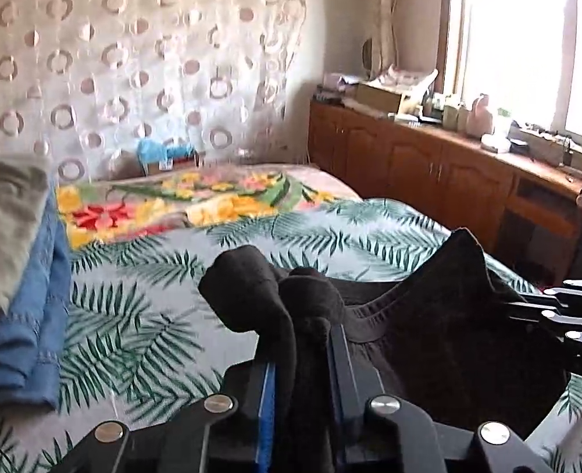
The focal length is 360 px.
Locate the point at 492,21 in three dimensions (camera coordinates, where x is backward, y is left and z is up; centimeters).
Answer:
(-155.1, -112.5, 124.1)

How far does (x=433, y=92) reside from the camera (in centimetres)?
192.2

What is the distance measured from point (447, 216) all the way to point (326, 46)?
1421 millimetres

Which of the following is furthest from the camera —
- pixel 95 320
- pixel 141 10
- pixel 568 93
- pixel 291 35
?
pixel 291 35

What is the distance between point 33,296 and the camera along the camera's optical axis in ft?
0.800

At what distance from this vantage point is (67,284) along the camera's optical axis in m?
0.326

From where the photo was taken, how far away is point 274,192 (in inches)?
53.75

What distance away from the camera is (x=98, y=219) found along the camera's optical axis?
3.454ft

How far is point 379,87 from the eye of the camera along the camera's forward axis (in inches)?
74.70

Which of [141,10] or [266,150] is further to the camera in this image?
[266,150]

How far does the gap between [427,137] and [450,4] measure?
90.1 centimetres

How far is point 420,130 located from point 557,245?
2.813ft

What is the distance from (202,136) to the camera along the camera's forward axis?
82.13 inches

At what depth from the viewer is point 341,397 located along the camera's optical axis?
77 millimetres

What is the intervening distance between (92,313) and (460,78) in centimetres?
219.2

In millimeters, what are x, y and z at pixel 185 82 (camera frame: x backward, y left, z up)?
(-1906, 617, 897)

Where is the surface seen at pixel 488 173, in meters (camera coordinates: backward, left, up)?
(-1.363, -0.839, 0.278)

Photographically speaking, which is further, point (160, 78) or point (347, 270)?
point (160, 78)

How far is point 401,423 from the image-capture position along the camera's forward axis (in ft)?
0.216

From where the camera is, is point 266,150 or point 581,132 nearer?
point 581,132

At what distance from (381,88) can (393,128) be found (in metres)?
0.292

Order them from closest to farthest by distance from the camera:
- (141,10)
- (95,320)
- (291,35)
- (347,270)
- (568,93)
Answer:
(95,320) → (347,270) → (568,93) → (141,10) → (291,35)

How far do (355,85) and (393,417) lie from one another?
7.327 ft
